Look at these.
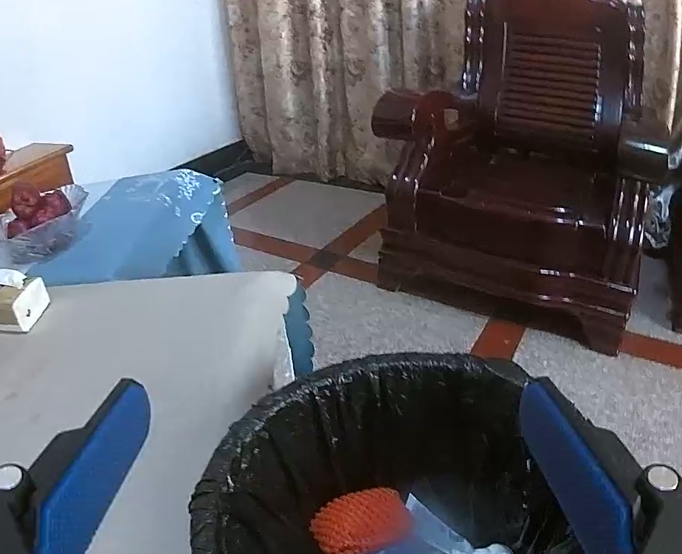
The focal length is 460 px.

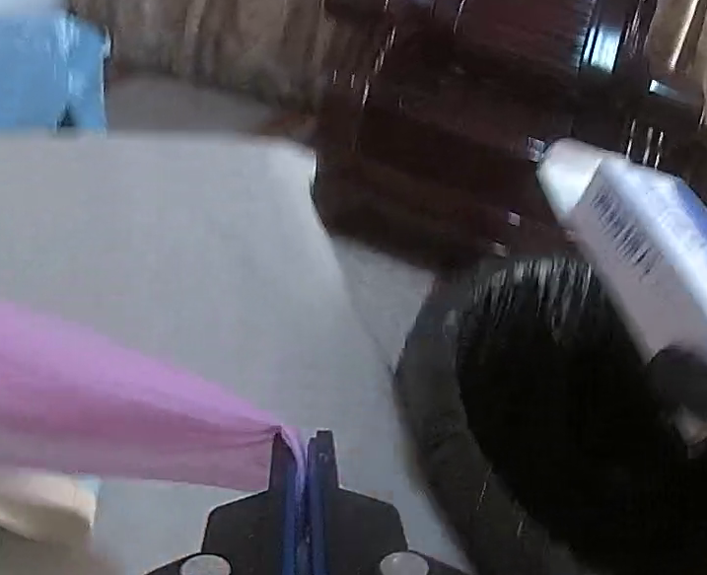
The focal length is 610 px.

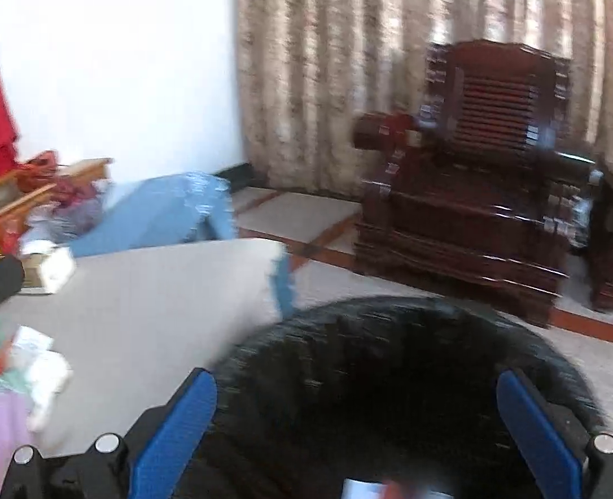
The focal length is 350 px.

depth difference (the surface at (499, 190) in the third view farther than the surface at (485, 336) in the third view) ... 0.88 m.
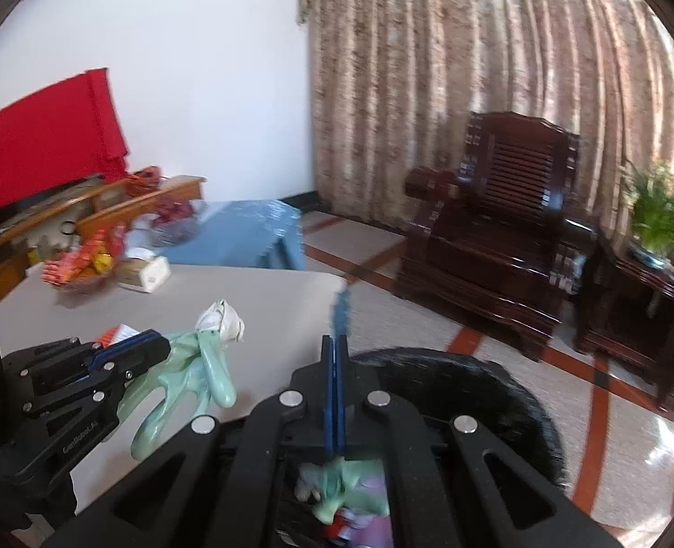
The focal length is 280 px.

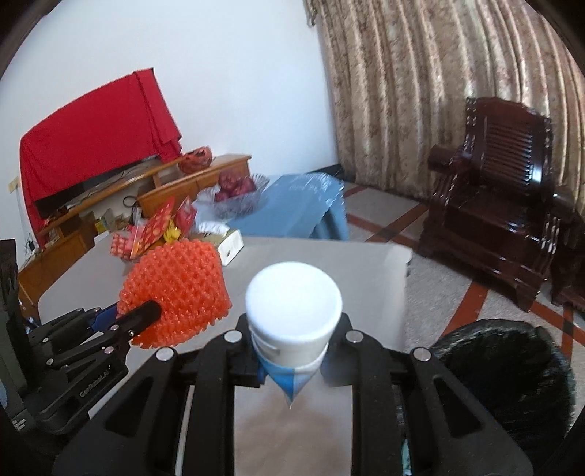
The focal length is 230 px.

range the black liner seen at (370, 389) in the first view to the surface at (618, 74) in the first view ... 1.46 m.
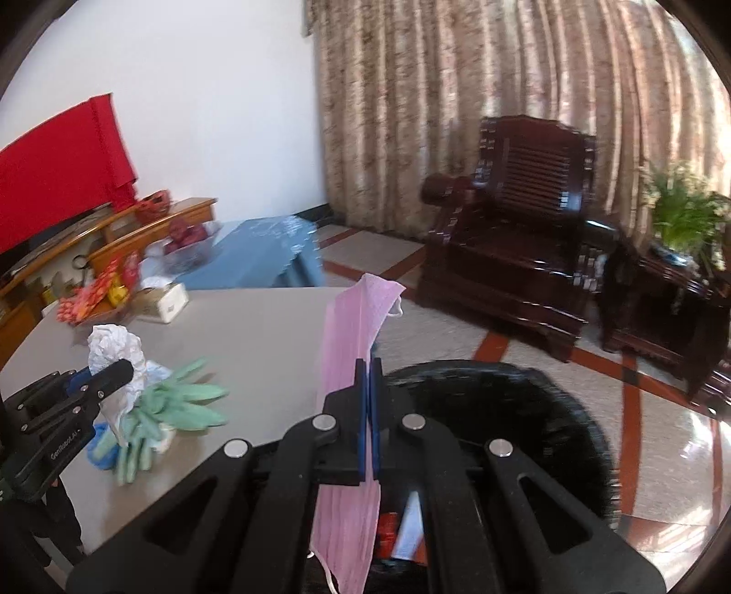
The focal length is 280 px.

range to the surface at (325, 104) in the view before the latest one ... 2.16 m.
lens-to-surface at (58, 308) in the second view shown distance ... 0.33 m.
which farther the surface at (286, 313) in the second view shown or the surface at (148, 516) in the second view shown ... The surface at (286, 313) in the second view shown.
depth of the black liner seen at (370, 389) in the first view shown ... 0.44 m.
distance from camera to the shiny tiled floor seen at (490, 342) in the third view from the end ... 1.03 m.
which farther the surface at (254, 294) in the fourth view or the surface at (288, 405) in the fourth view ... The surface at (254, 294) in the fourth view.
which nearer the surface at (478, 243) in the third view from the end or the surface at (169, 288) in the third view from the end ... The surface at (169, 288) in the third view from the end.
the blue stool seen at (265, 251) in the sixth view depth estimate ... 0.81 m.
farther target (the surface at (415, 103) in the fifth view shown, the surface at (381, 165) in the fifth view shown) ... The surface at (381, 165) in the fifth view shown.
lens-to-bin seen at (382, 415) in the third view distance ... 0.35 m.
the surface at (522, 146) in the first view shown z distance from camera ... 1.54 m.
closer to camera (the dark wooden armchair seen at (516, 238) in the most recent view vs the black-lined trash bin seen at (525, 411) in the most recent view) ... The black-lined trash bin.
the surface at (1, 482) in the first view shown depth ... 0.06 m.
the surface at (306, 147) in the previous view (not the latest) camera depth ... 2.25 m.
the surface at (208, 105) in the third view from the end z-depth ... 1.62 m.
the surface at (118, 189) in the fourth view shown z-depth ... 1.24 m.
